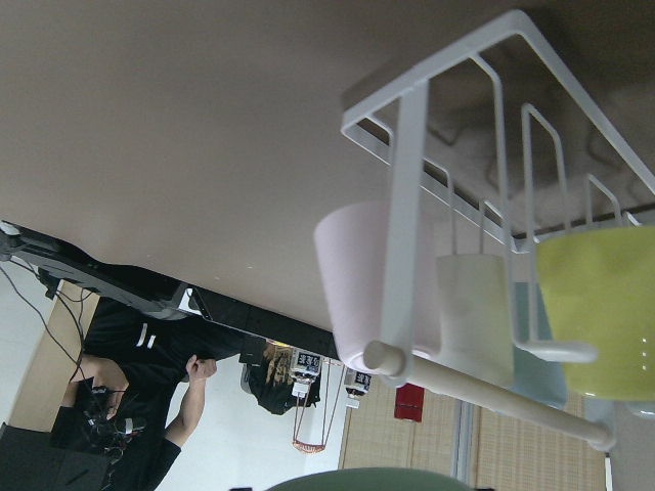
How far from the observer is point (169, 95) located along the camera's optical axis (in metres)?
0.340

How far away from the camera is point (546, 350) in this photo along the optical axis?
198 mm

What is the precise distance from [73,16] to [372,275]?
0.775 ft

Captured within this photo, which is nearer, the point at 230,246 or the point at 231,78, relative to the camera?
the point at 231,78

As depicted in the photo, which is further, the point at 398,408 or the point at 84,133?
the point at 398,408

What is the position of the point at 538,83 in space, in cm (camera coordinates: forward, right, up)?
(27.3, 12.1, 9.5)

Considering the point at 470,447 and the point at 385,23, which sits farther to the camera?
the point at 470,447

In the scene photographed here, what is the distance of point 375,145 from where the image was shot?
342 millimetres

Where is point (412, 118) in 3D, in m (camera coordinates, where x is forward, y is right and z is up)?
(0.263, 0.047, 0.072)

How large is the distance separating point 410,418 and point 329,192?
795 millimetres

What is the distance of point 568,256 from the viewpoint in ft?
0.814

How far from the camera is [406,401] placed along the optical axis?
42.76 inches

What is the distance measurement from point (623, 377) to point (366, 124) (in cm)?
21.5

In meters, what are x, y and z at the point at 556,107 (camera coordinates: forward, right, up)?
(0.288, 0.138, 0.085)

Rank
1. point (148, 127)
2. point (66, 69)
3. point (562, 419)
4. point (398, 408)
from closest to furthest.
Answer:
1. point (562, 419)
2. point (66, 69)
3. point (148, 127)
4. point (398, 408)

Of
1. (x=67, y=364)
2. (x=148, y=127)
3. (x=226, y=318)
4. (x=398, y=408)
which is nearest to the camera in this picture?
(x=148, y=127)

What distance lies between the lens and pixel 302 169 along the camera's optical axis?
0.402 metres

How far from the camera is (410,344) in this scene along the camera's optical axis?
0.212 meters

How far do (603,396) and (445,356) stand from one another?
8.9 cm

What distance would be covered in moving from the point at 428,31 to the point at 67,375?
1225mm

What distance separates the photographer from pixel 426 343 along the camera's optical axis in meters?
0.250

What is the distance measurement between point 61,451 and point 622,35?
1.328 meters

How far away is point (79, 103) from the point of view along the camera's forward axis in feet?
1.208
